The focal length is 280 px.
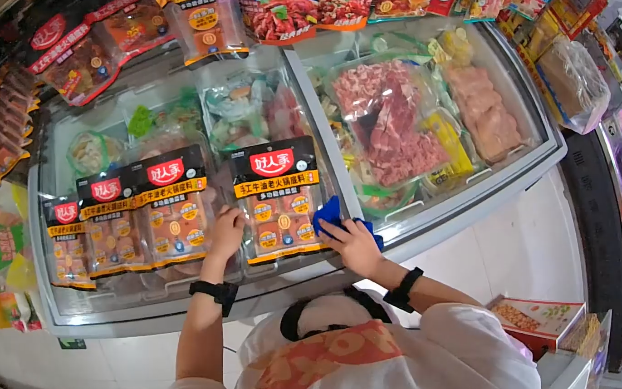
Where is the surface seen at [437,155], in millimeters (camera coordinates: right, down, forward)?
(382, -107, 774)

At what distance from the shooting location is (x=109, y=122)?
0.740 m

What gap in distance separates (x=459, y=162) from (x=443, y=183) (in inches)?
3.61

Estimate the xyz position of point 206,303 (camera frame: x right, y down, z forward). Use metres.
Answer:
(-0.165, 0.184, 0.413)

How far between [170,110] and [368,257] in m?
0.843

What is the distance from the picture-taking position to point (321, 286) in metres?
0.615

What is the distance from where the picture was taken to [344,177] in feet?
2.072

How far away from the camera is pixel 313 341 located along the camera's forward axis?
13.34 inches

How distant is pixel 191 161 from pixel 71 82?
1.109 ft

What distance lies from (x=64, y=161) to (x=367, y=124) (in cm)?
103.0

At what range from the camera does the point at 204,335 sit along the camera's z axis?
0.371 m

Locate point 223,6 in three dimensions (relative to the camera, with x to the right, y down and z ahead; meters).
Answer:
(-0.145, -0.320, 0.382)

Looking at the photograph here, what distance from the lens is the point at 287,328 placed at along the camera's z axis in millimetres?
425

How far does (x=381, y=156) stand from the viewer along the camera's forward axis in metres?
0.795

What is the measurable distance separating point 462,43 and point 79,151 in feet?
5.123

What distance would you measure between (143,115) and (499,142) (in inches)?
52.65

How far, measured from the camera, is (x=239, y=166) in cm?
64.4

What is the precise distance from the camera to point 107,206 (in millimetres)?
531
